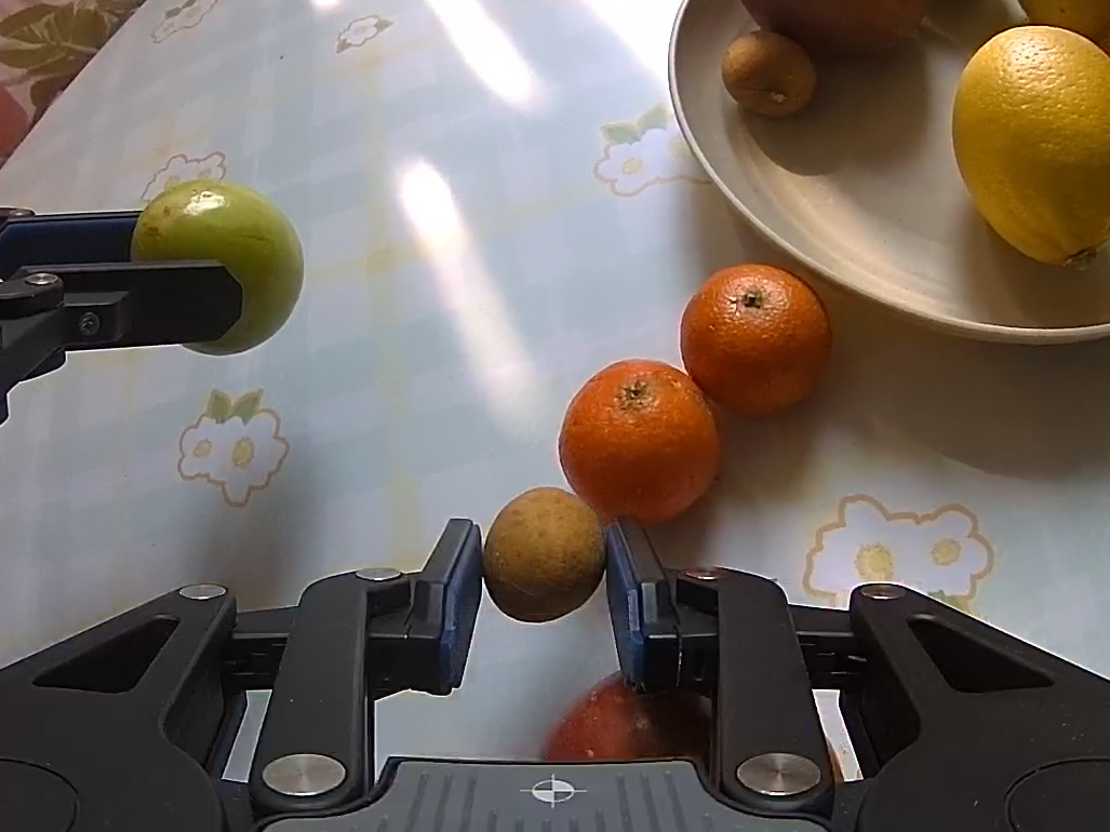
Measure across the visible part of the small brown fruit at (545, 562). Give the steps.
Physical size ≈ 2.3 cm
Edge pixels: (545, 487), (545, 621)
Apparent size = 621 - 487 = 134 px
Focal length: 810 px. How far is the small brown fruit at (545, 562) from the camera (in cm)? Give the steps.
Distance = focal length · physical size / apparent size = 810 · 2.3 / 134 = 13.9 cm
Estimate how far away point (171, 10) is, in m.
0.416
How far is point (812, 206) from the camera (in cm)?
22.8
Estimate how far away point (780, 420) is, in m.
0.206
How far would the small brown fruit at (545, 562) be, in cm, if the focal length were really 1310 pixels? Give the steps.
Distance = focal length · physical size / apparent size = 1310 · 2.3 / 134 = 22.5 cm
